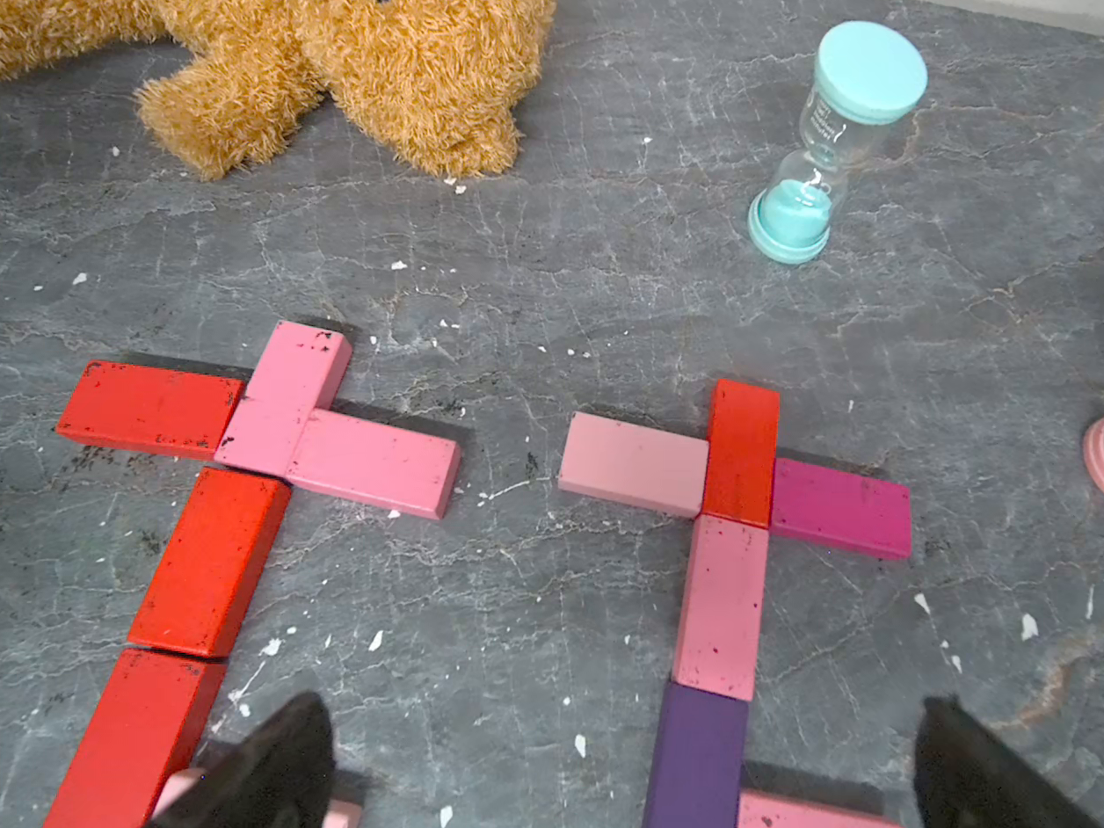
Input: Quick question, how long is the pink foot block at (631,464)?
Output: That's around 6.0 centimetres.
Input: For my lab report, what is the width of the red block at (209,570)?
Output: 3.3 centimetres
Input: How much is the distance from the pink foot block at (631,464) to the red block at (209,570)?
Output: About 15.9 centimetres apart.
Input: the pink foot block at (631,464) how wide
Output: Somewhere near 3.1 centimetres.
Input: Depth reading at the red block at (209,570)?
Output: Its depth is about 21.4 centimetres.
